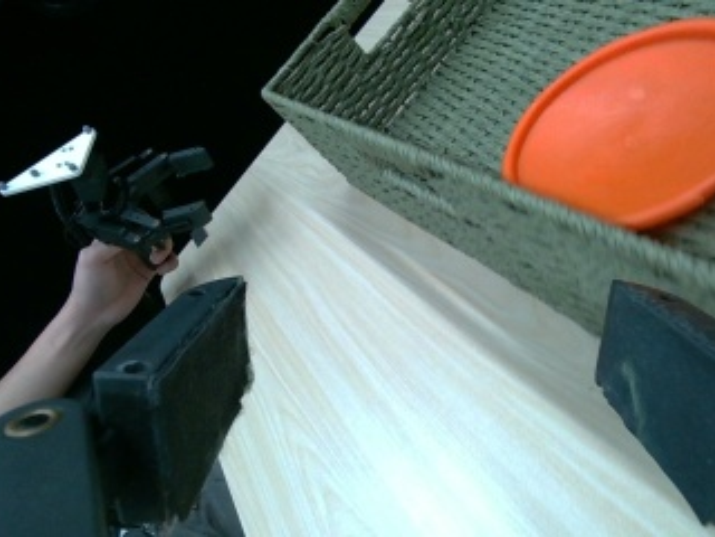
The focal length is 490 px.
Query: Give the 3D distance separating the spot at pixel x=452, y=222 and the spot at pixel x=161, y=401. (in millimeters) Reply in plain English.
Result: About 232mm apart.
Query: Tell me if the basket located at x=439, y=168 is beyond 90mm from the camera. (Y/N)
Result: Y
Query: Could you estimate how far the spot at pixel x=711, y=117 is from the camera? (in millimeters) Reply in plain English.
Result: Close to 243mm.
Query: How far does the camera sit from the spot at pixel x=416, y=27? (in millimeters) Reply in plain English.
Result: I'd say 430mm.
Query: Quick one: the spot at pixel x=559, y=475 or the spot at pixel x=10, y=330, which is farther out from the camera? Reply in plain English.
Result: I think the spot at pixel x=10, y=330.
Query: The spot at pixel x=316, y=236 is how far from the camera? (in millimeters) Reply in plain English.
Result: I'd estimate 467mm.
